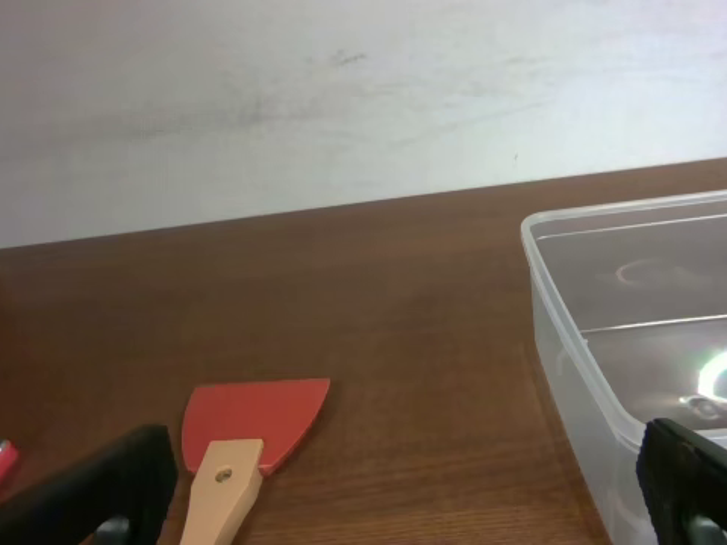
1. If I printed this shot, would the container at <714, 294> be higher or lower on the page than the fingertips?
In the shot, the container at <714, 294> appears higher than the fingertips.
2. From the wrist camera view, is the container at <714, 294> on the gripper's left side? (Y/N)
N
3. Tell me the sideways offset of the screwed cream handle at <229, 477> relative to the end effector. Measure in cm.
Looks like 10.2 cm left.
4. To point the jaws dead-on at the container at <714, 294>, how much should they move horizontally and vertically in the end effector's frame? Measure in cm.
Move the gripper 21.8 cm right and 9.5 cm down.
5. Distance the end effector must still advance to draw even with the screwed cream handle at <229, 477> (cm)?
Approx. 12.7 cm.
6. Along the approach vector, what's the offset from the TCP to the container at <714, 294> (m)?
Still 0.239 m.
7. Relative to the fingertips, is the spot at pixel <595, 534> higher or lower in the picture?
In the picture, the spot at pixel <595, 534> appears lower than the fingertips.
